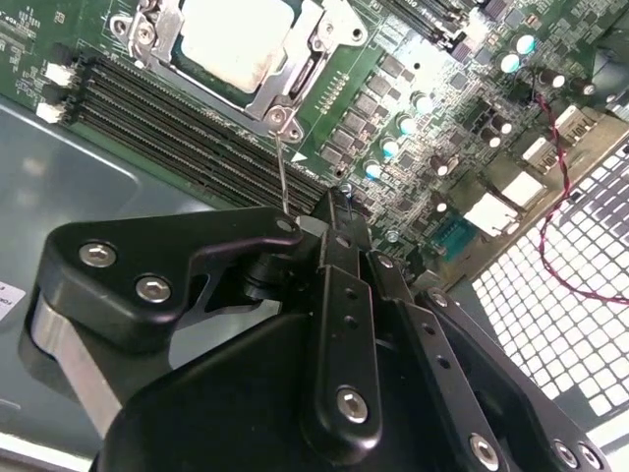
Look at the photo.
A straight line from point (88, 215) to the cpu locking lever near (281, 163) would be 4 in long.
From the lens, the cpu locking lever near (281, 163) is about 8 in away.
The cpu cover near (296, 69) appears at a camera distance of 7 in.
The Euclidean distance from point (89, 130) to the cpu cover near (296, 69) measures 4 in.
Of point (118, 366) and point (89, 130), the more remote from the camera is point (89, 130).
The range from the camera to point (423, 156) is 8 in.
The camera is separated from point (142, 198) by 8 in.
